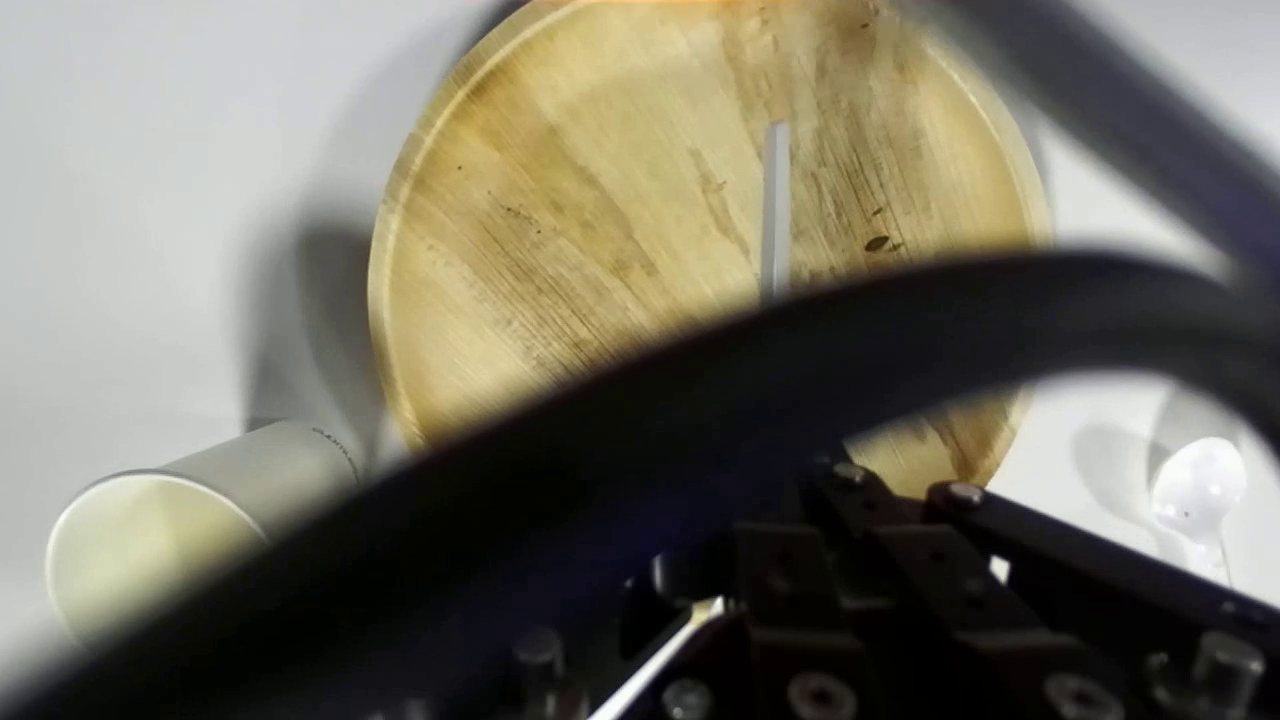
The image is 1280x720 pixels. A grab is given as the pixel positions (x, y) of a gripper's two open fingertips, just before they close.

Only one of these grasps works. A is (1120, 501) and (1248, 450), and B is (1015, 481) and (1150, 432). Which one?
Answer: A

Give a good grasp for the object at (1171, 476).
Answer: [[1119, 507], [1255, 458]]

